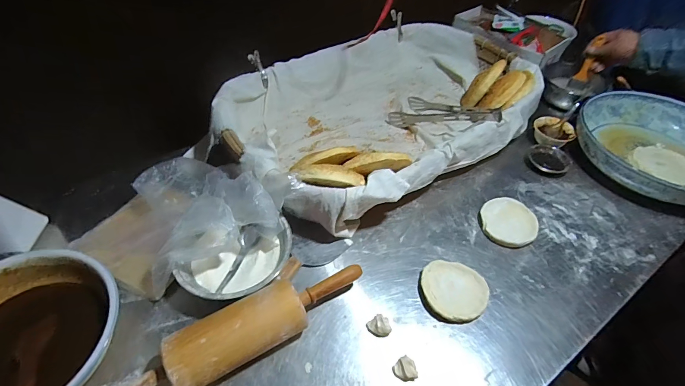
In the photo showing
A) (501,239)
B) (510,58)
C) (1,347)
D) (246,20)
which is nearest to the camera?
(1,347)

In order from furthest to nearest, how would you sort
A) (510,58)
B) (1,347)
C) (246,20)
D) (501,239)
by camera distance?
(510,58)
(246,20)
(501,239)
(1,347)

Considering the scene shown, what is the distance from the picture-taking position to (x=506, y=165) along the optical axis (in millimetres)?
793

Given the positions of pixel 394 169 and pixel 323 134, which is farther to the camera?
pixel 323 134

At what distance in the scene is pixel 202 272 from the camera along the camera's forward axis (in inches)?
22.71

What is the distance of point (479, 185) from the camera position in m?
0.745

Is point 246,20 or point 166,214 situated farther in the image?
point 246,20

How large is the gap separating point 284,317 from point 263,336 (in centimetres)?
3.6

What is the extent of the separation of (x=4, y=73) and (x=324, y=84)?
25.63 inches

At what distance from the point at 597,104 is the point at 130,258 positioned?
1.054 m

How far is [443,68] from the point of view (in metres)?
0.994

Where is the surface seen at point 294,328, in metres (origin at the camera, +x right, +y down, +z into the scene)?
(-0.068, 0.192, 0.490)

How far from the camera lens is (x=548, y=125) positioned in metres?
0.825

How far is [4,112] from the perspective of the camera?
66.8 centimetres

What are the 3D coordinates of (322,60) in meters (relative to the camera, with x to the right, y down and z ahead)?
(-0.052, -0.343, 0.894)

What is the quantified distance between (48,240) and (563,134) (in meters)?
1.109

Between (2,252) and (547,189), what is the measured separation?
102.0cm

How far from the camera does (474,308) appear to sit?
0.554 m

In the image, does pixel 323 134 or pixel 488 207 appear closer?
pixel 488 207

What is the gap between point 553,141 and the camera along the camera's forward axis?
80.1cm

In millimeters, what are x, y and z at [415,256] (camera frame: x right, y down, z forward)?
(134, 117, 632)

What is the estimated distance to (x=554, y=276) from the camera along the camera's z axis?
605 millimetres

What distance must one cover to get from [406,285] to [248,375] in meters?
0.285
